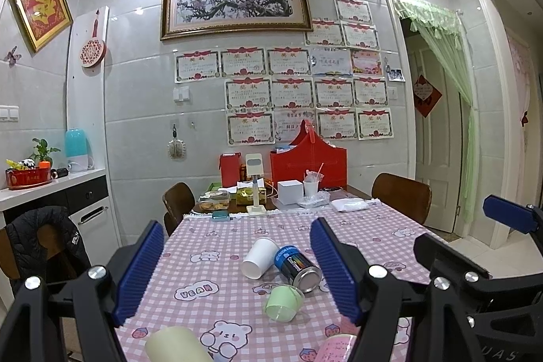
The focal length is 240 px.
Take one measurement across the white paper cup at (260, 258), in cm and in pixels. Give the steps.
Physical size ≈ 6.1 cm
Endpoints: (248, 251), (271, 266)
Size in the image = sqrt((271 - 248)^2 + (266 - 251)^2) = 27 px
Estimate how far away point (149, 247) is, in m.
0.097
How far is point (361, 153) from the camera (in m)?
1.422
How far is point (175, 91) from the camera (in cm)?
143.5
